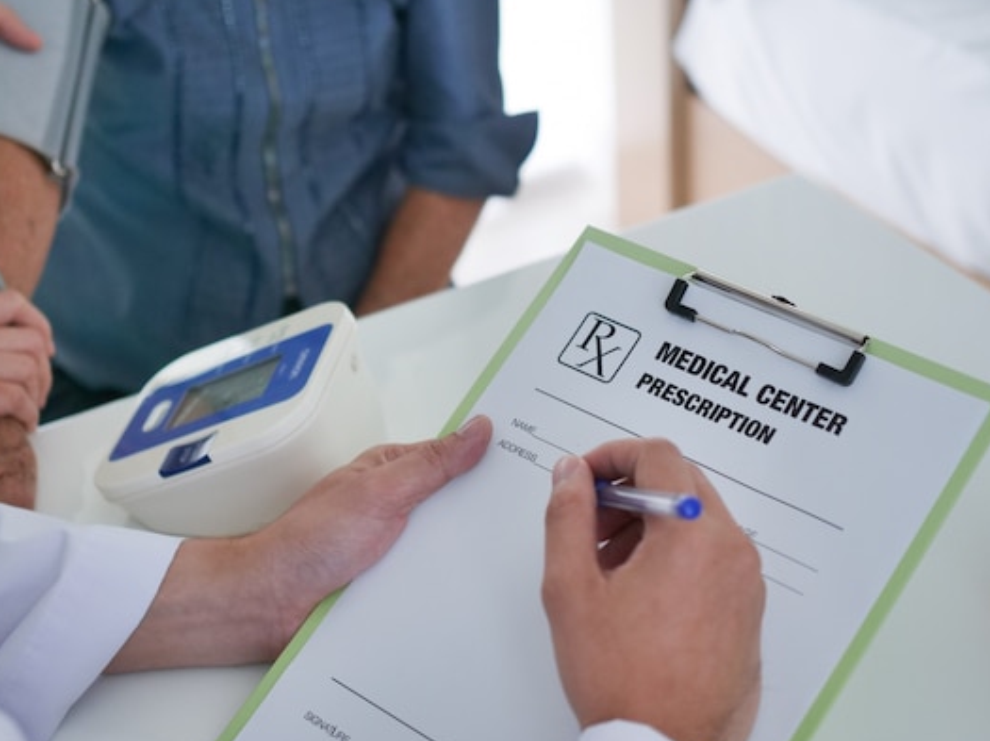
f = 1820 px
> From the camera, how far is the metal clip on clipboard located at column 779, row 312?
around 89 cm
> open gripper how much for the blue pen located at column 647, row 500?
around 1 cm
> The metal clip on clipboard located at column 779, row 312 — how long is it?
around 10 cm
> Calculate the distance from the digital blood pressure monitor located at column 246, row 427 to the blood pressure cuff located at column 29, row 76.
around 41 cm
> Where along the depth axis is the blood pressure cuff located at column 29, row 76, counting from the camera?
around 126 cm
